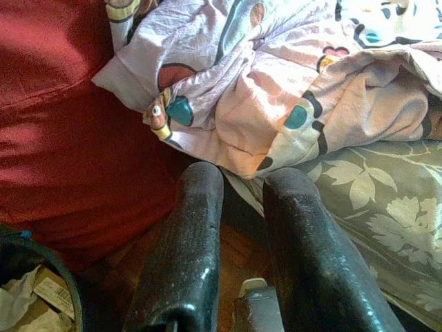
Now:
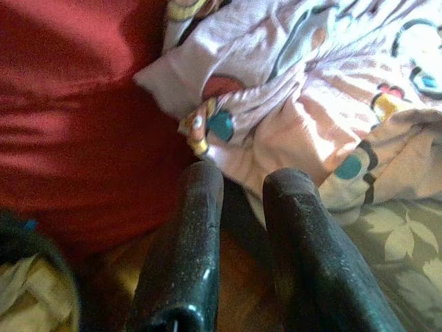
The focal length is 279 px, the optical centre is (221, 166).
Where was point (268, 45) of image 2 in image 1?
[208, 29]
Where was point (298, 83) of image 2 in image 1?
[246, 60]
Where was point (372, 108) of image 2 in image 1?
[318, 71]
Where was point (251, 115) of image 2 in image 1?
[206, 97]
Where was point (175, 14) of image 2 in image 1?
[114, 15]
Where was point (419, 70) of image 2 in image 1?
[362, 27]
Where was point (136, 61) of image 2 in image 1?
[92, 66]
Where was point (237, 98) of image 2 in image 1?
[190, 83]
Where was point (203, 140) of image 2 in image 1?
[165, 126]
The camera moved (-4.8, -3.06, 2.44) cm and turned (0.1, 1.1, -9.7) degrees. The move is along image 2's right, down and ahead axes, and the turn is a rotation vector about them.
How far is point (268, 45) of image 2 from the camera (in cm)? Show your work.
Same point in image 1: (208, 29)
Lens distortion: small
Without the rotation = (208, 29) rotated by (-0.1, -1.1, 9.7) degrees = (226, 29)
Disparity in x = 226 - 268 = -42 px
Pixels from centre = 226 - 221 = 5 px
Depth = (focal length * move right - pixels from centre * move ahead) / disparity = (279 * (-4.8) - 5 * 2.44) / (-42) = (-1339.2 - 12.2) / (-42) = -1351.4 / (-42) = 32.2 cm
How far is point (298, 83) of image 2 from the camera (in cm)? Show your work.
Same point in image 1: (246, 60)
Lens distortion: small
Without the rotation = (246, 60) rotated by (-0.1, -1.1, 9.7) degrees = (258, 66)
Disparity in x = 258 - 298 = -40 px
Pixels from centre = 258 - 221 = 37 px
Depth = (focal length * move right - pixels from centre * move ahead) / disparity = (279 * (-4.8) - 37 * 2.44) / (-40) = (-1339.2 - 90.28) / (-40) = -1429.48 / (-40) = 35.7 cm
